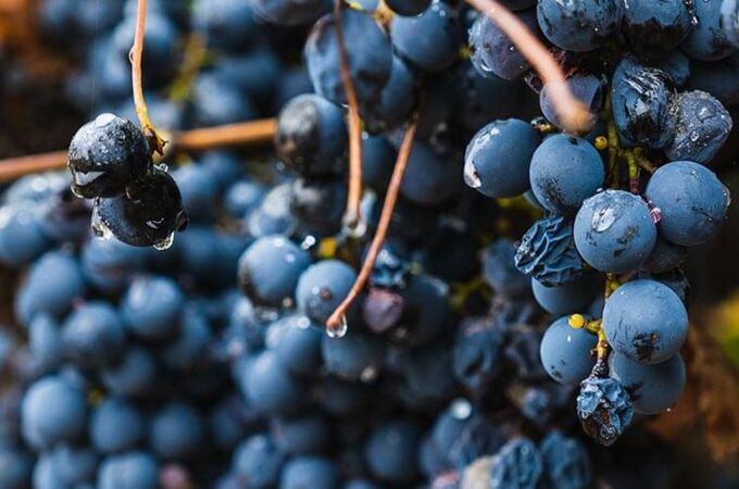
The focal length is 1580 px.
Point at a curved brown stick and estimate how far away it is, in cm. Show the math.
Position in the image: (380, 229)
Endpoints: (337, 329), (415, 116)
Size in pixels = sqrt((415 - 337)^2 + (329 - 116)^2) = 227 px
Physical size: about 3.6 cm
Distance = focal length * physical size / size in pixels = 1580 * 3.6 / 227 = 25.1 cm
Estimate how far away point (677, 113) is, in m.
0.229
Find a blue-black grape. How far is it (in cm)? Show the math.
Position in the image: (358, 53)
Endpoints: (318, 21), (378, 93)
Size in pixels = sqrt((378 - 318)^2 + (93 - 21)^2) = 94 px
Physical size: about 1.5 cm
Distance = focal length * physical size / size in pixels = 1580 * 1.5 / 94 = 25.2 cm
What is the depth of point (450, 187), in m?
0.282
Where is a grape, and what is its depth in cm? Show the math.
Position in the image: (142, 212)
Endpoints: (92, 228), (182, 201)
Size in pixels = sqrt((182 - 92)^2 + (228 - 201)^2) = 94 px
Physical size: about 1.4 cm
Distance = focal length * physical size / size in pixels = 1580 * 1.4 / 94 = 23.5 cm
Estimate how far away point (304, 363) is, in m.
0.296
